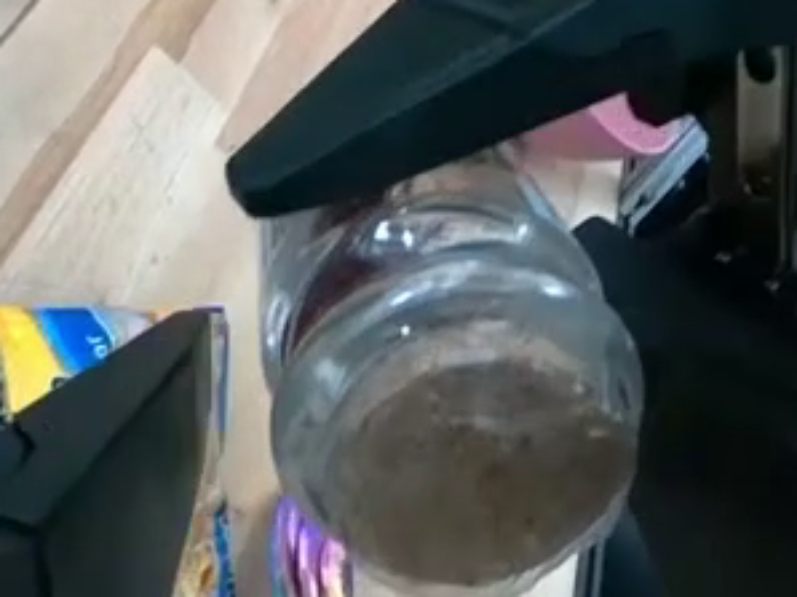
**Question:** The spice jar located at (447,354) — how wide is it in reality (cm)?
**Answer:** 3.8 cm.

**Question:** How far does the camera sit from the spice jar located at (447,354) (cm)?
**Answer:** 7.9 cm.

